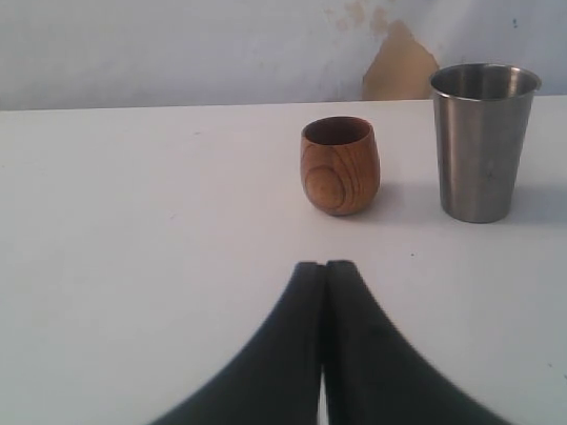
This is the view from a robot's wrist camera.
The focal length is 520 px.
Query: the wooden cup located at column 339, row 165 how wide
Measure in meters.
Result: 0.068 meters
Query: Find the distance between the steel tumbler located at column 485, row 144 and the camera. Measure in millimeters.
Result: 397 millimeters
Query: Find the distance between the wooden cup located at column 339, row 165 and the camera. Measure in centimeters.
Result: 42.9 centimeters
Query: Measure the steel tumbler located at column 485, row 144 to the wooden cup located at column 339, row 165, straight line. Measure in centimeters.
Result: 11.6 centimeters
